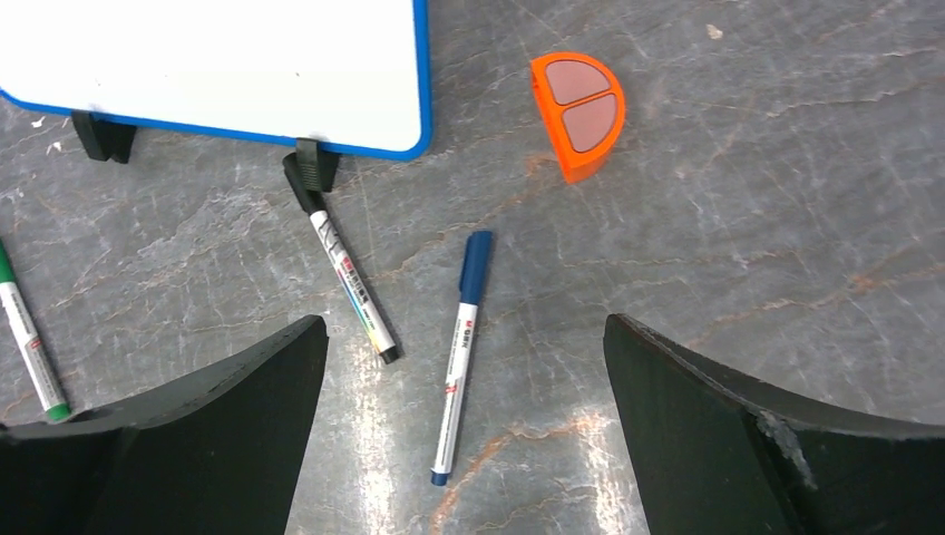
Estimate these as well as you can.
1. With respect to the orange half-round block seen at (578, 95), does a rightward slide of the gripper in the camera image move it toward it or away from it? Return JSON.
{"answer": "toward it"}
2. If someone wants the gripper to touch the orange half-round block seen at (578, 95), which way, right or left, should they move it in the camera's view? Return JSON.
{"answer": "right"}
